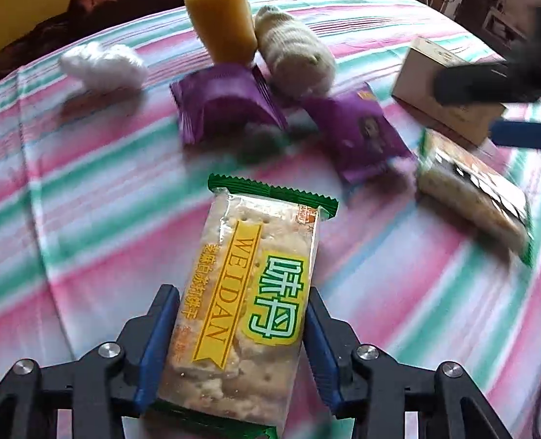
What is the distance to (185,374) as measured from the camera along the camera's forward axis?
8.4 cm

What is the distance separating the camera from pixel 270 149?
0.17 m

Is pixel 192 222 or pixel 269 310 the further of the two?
pixel 192 222

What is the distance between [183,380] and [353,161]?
13.4 centimetres

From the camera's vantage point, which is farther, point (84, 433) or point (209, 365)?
point (209, 365)

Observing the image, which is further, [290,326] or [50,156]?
[50,156]

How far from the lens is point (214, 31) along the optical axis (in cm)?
16.4

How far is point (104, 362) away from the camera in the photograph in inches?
2.54

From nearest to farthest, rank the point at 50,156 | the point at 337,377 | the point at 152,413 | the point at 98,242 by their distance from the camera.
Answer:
the point at 337,377, the point at 152,413, the point at 98,242, the point at 50,156

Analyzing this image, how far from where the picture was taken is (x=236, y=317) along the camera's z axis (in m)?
0.10

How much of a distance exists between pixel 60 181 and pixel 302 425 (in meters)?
0.18

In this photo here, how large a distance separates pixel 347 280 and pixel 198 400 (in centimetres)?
8.6

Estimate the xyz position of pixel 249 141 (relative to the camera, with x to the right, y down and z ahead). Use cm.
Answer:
(-1.2, -4.6, 17.4)

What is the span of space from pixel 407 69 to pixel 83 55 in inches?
9.76

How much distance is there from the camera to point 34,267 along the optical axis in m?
0.11

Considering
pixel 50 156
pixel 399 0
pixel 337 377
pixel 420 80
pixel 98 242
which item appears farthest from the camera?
pixel 399 0

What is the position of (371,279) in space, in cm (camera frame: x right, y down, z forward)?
(5.0, 2.9, 13.8)

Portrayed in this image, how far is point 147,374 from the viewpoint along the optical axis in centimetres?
6.7

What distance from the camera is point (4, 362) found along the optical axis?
85 mm

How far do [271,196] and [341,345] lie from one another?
69 mm

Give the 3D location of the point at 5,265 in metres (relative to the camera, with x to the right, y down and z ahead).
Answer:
(-0.136, 0.025, 0.109)

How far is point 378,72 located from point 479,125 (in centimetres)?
10.6

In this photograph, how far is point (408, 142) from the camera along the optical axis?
0.20 meters
